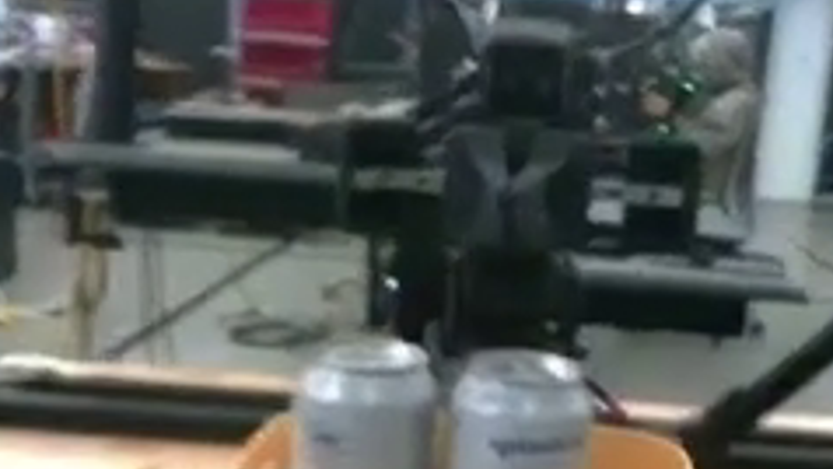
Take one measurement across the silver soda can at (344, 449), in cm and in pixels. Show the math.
True size ≈ 6.0 cm
Edges: (295, 449), (432, 449)
Size in the image = 432 - 295 = 137 px
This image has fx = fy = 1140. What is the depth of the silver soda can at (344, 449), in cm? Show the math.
Depth = focal length × true size / size in the image = 1140 × 6.0 / 137 = 49.9 cm
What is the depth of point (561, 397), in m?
0.502
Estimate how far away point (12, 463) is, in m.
0.693
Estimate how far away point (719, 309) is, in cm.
123.7
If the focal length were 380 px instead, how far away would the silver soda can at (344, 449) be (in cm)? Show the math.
Depth = focal length × true size / size in the image = 380 × 6.0 / 137 = 16.6 cm
